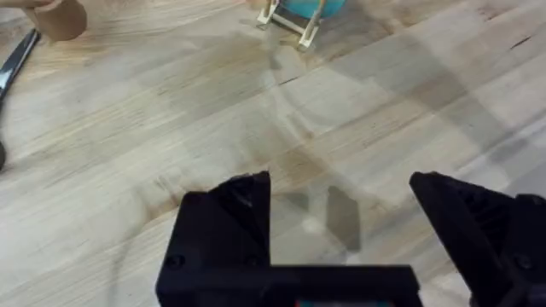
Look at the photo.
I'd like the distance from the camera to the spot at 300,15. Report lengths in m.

0.463 m

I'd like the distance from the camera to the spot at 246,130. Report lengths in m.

0.419 m

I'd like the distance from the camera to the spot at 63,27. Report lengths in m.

0.391 m

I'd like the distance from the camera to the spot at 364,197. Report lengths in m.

0.422 m

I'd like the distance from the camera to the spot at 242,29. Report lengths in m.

0.452 m

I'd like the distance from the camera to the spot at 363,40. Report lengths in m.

0.476 m

